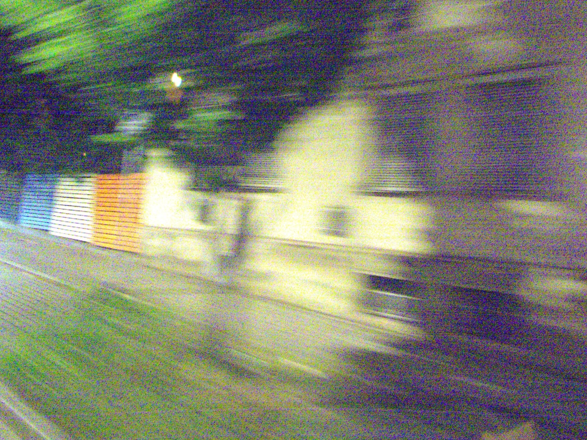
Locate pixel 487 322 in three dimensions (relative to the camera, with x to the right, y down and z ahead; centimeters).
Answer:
(258, 132, 476)

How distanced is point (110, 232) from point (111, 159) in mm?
1764

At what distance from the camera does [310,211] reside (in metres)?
6.08

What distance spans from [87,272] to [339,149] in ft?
16.9

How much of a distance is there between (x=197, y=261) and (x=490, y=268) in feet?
17.2

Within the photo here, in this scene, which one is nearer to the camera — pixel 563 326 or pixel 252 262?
pixel 563 326

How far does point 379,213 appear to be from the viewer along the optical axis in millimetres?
5460

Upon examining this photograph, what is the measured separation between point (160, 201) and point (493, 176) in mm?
6562

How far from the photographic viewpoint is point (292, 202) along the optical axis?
6.30 meters

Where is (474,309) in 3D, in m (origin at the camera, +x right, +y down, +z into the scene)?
(2.45, 1.16, 4.85)

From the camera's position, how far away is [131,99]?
242 centimetres

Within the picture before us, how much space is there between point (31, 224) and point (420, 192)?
11.9 m

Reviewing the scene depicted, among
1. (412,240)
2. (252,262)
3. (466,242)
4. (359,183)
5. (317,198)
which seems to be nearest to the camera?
(466,242)

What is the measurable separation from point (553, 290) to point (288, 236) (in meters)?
3.82

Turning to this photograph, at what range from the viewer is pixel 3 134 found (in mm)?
13024

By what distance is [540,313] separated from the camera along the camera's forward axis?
425 centimetres

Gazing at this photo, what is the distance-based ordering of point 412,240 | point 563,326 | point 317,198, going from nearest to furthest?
point 563,326
point 412,240
point 317,198

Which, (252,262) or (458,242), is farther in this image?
(252,262)

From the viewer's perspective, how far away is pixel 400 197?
530cm

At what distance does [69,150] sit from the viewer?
10.4 meters

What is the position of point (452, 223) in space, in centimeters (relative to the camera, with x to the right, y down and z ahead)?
(217, 5, 493)

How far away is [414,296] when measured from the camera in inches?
207

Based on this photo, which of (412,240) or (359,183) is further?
(359,183)
